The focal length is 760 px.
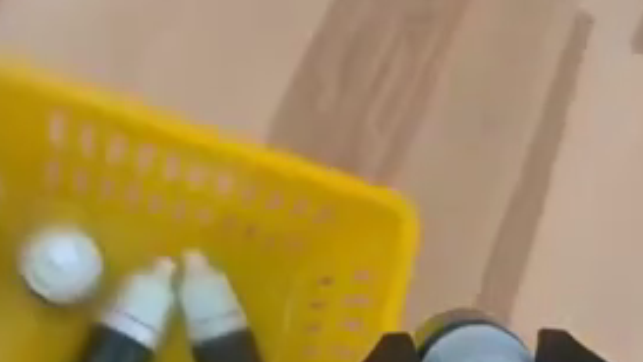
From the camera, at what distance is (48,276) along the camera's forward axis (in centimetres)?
21.3

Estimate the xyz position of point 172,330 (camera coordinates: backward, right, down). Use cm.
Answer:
(-23.5, -4.5, 4.6)

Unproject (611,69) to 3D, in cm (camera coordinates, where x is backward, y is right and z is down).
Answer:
(-31.9, 12.5, -4.8)

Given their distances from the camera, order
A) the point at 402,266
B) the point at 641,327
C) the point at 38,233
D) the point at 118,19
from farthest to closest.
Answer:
1. the point at 641,327
2. the point at 118,19
3. the point at 38,233
4. the point at 402,266

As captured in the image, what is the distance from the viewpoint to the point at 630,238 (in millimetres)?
301

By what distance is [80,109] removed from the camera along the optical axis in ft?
0.643

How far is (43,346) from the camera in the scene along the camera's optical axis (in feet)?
0.738

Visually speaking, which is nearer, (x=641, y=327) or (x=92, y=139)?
(x=92, y=139)

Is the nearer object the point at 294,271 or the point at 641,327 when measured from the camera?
the point at 294,271

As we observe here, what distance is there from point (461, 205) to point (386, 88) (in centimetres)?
5.1

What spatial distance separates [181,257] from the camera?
24.1cm

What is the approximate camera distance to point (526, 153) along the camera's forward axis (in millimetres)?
295

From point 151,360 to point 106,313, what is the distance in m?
0.018

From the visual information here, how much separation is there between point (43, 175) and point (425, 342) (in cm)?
15.6

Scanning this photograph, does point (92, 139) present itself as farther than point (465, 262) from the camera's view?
No

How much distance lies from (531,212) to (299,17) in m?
0.114

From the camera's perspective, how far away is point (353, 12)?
0.936 ft

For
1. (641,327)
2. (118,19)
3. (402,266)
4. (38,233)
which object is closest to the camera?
(402,266)

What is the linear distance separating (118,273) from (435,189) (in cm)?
11.4

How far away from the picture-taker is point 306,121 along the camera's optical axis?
269 mm

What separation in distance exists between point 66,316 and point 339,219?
0.277ft

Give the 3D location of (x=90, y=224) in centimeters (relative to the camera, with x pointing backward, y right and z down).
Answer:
(-23.7, -6.9, 1.3)

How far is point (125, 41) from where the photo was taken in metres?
0.257
